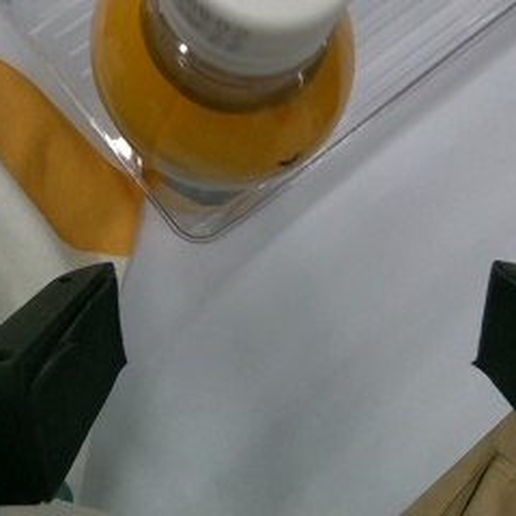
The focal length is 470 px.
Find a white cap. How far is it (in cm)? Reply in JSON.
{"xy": [254, 37], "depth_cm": 6.4}
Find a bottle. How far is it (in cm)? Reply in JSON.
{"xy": [222, 72], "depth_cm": 7.5}
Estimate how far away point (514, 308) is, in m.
0.086
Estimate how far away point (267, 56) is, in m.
0.069
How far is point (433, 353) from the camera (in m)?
0.257
